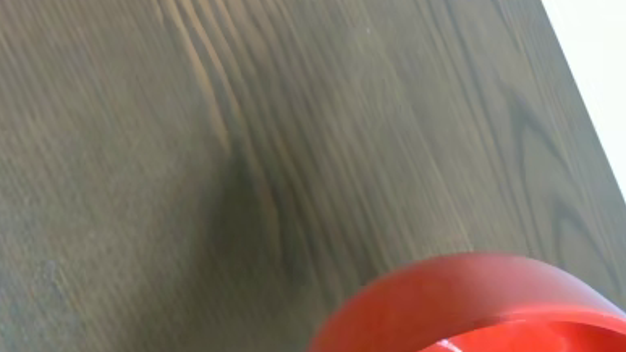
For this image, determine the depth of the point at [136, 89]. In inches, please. 10.2 in
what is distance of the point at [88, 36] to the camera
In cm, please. 25.2 cm
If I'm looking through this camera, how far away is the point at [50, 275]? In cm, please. 22.0 cm
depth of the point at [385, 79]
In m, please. 0.357 m
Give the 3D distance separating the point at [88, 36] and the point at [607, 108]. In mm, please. 431 mm
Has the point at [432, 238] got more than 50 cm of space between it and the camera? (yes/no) no
